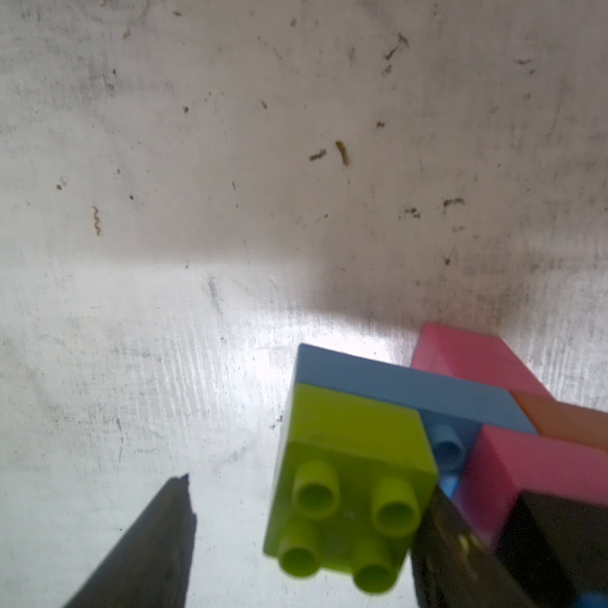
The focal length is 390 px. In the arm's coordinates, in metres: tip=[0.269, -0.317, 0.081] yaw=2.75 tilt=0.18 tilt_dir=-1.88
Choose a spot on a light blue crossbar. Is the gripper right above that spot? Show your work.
Light blue crossbar: at (404, 389)
Going straight down, the gripper lands at: (302, 499)
Gap right in the image ≈ 0.027 m
Gap up in the image ≈ 0.022 m
Image right, in the arm's axes = (cos(yaw), sin(yaw)) = (cos(2.75), sin(2.75)) = (-0.924, 0.382)
Image up, in the arm's axes = (-sin(yaw), cos(yaw)) = (-0.382, -0.924)
Move = gap right × image right + gap up × image up = 0.027 × (-0.924, 0.382) + 0.022 × (-0.382, -0.924) = (-0.033, -0.010) m
Goal = tip + move = (0.269, -0.317) + (-0.033, -0.010) = (0.236, -0.327) m
Distance to move = √((-0.033)² + (-0.010)²) = 0.034 m
Lined up (within 0.02 m)? 0.034 ≥ 0.02, so no
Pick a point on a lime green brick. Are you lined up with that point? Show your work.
Lime green brick: at (356, 445)
Going straight down, the gripper lands at: (302, 499)
Gap right in the image ≈ 0.011 m
Gap up in the image ≈ 0.022 m
Image right, in the arm's axes = (cos(yaw), sin(yaw)) = (cos(2.75), sin(2.75)) = (-0.924, 0.382)
Image up, in the arm's axes = (-sin(yaw), cos(yaw)) = (-0.382, -0.924)
Move = gap right × image right + gap up × image up = 0.011 × (-0.924, 0.382) + 0.022 × (-0.382, -0.924) = (-0.019, -0.016) m
Goal = tip + move = (0.269, -0.317) + (-0.019, -0.016) = (0.250, -0.333) m
Distance to move = √((-0.019)² + (-0.016)²) = 0.025 m
Lined up (within 0.02 m)? 0.025 ≥ 0.02, so no
